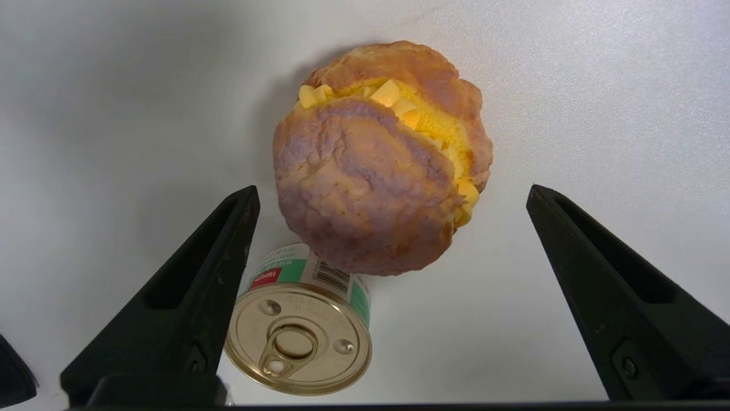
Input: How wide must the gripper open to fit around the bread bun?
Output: The true width of the bread bun is 6.5 cm.
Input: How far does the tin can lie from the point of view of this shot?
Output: The z-distance from the camera to the tin can is 16.2 cm.
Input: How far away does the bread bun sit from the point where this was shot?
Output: The distance from the camera to the bread bun comes out to 9.9 cm.
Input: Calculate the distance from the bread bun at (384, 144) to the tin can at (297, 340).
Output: The segment joining the bread bun at (384, 144) and the tin can at (297, 340) has a length of 10.4 cm.
